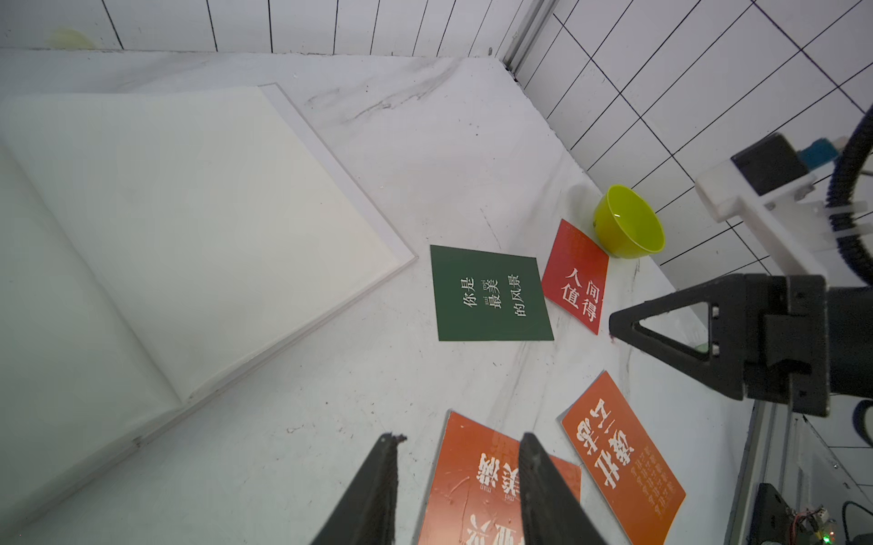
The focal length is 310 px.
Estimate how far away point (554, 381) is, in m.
0.32
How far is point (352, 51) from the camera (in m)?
0.43
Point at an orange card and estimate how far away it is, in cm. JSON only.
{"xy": [638, 483], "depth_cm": 31.1}
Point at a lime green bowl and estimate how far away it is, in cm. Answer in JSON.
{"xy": [629, 243], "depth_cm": 42.0}
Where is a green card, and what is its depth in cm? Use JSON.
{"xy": [489, 298], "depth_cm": 33.3}
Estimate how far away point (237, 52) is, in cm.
35.2
